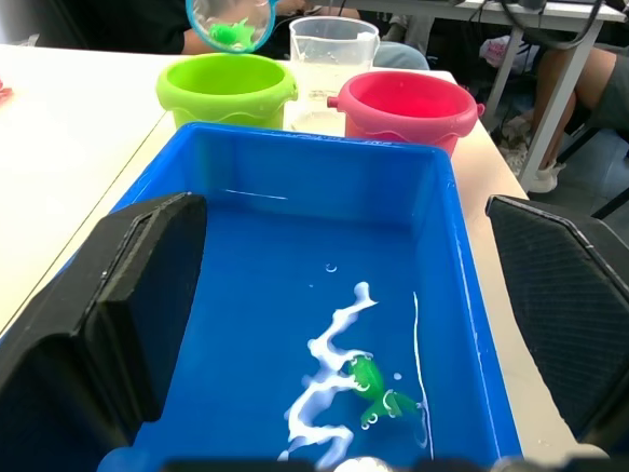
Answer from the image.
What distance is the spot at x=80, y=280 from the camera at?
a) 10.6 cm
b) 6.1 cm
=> b) 6.1 cm
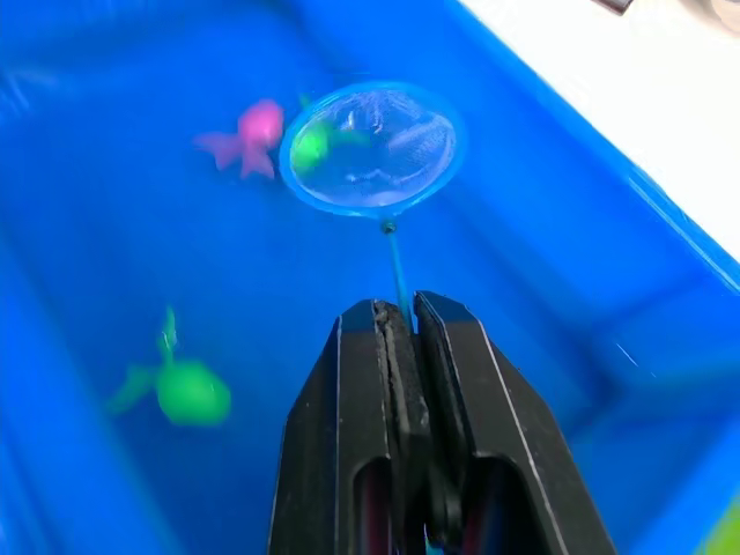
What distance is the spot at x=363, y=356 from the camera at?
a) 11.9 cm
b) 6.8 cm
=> b) 6.8 cm
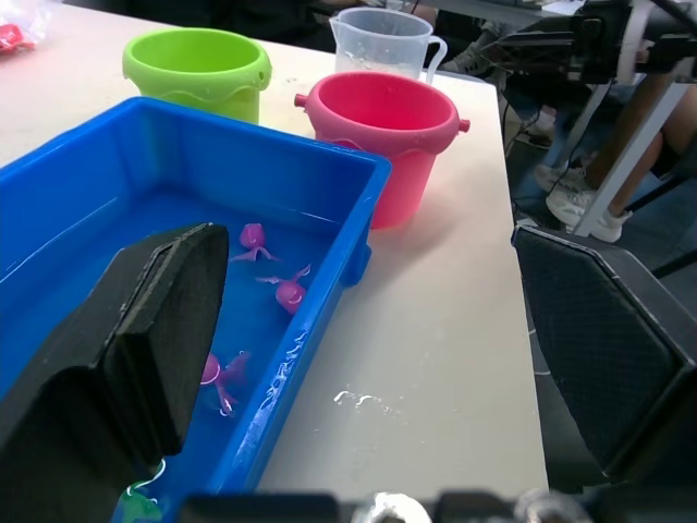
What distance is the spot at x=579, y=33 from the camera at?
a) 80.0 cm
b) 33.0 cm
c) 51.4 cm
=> b) 33.0 cm
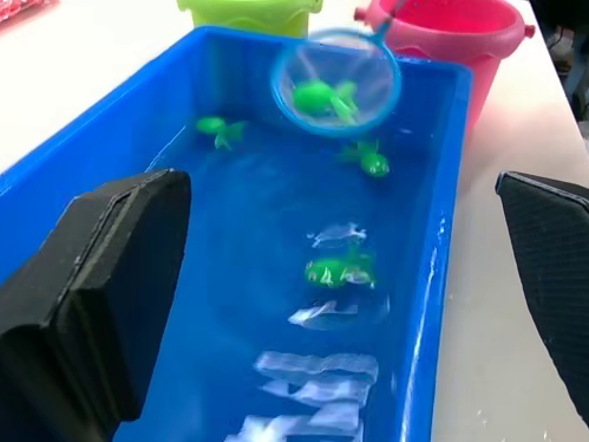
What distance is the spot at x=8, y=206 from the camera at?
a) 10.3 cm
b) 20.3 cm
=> b) 20.3 cm
